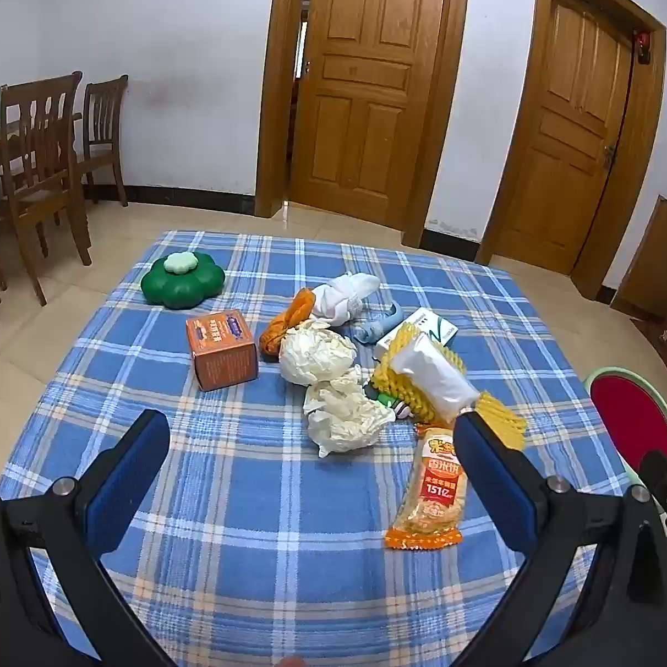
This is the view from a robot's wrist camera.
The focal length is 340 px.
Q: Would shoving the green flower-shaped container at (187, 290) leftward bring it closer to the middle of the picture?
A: no
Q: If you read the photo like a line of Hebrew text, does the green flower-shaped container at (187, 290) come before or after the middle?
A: after
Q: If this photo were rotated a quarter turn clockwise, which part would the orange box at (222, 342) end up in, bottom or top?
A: top
